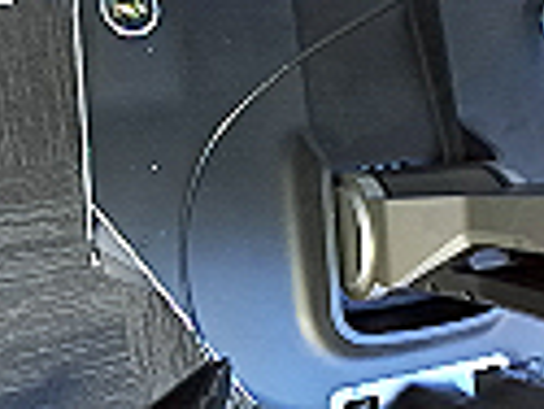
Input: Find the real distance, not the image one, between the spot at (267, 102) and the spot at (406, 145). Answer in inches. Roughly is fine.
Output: 7 inches
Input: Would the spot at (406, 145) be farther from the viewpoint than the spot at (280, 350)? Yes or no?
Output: yes
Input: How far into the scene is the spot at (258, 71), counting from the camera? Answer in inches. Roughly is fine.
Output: 17 inches
